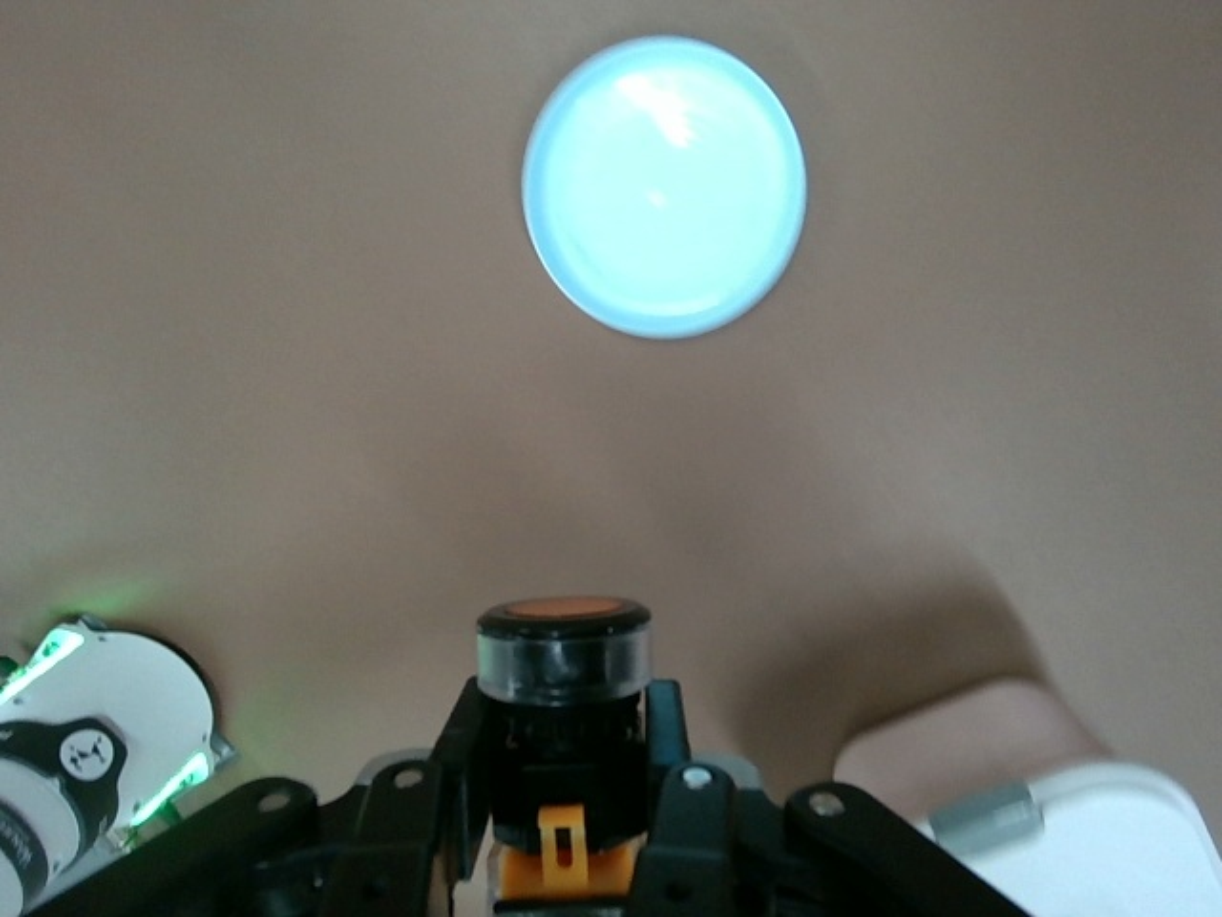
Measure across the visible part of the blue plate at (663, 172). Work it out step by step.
Real size ≈ 18.7 cm
Edge pixels: (524, 187), (804, 187)
Size in the image = 804 − 524 = 280 px
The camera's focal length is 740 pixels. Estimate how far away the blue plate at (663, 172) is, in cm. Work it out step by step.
Distance from the camera = focal length × real size ÷ size in the image = 740 × 18.7 ÷ 280 = 49.4 cm
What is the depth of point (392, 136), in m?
0.510
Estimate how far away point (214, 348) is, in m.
0.566
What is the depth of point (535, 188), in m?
0.501
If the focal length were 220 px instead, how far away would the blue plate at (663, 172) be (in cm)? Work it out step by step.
Distance from the camera = focal length × real size ÷ size in the image = 220 × 18.7 ÷ 280 = 14.7 cm
